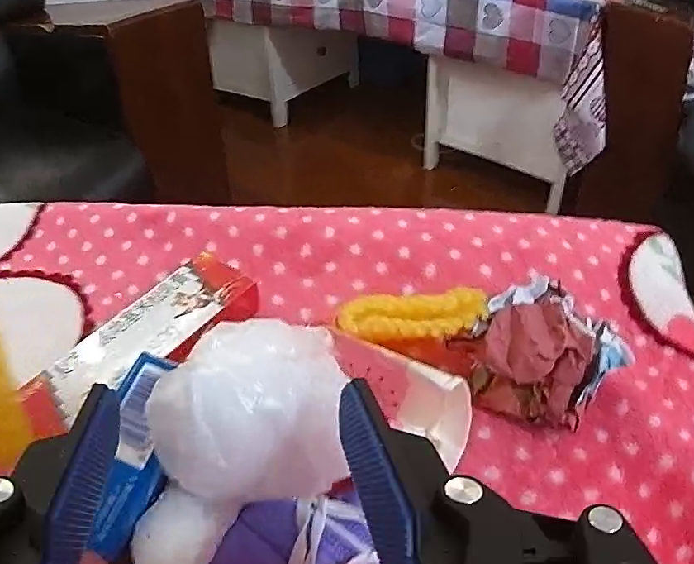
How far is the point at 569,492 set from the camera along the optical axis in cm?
19.0

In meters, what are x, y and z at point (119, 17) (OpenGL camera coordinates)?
(-0.320, 0.396, -0.626)

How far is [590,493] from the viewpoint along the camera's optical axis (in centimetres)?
18.8

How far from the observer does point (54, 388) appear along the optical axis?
19.2 centimetres

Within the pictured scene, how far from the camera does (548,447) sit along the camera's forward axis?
20.7cm

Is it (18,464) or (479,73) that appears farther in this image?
(479,73)

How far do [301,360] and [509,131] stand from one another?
117.0 cm

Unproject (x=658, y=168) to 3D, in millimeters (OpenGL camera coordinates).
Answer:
(642, 211, -870)

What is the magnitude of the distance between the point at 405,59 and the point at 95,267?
1763mm

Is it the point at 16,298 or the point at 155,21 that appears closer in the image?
the point at 16,298

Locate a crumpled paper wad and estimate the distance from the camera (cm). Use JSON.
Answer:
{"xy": [541, 352], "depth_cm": 19.5}

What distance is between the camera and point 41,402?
0.609 ft

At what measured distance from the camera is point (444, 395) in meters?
0.179

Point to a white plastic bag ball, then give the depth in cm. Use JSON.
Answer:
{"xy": [248, 418], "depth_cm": 12.8}

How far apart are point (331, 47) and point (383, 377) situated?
1.668 m

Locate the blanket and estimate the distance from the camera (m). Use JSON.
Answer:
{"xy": [640, 460], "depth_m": 0.194}

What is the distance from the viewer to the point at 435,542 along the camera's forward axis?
74 mm

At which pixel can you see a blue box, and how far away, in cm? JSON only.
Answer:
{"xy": [136, 460], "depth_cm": 14.4}

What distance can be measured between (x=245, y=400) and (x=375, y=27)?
121.1 cm

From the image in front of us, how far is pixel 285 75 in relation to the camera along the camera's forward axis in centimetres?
151.1

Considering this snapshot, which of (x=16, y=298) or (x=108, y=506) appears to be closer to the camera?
(x=108, y=506)
